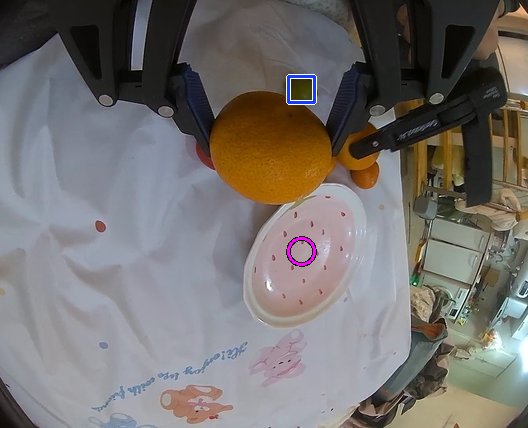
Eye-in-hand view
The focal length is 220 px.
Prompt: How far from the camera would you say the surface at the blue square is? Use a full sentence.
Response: The surface at the blue square appears at a camera distance of 179 millimeters.

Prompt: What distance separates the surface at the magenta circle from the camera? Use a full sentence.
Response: The surface at the magenta circle is at a depth of 272 millimeters.

